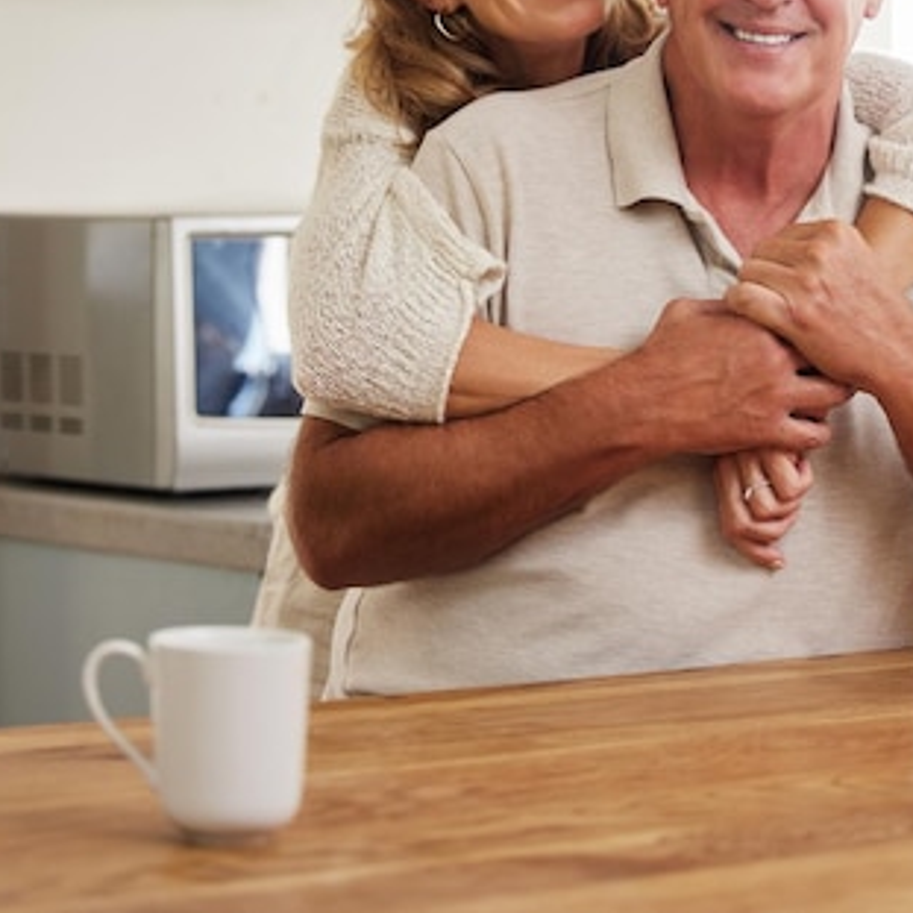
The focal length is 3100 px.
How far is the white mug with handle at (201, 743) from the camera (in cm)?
162.3
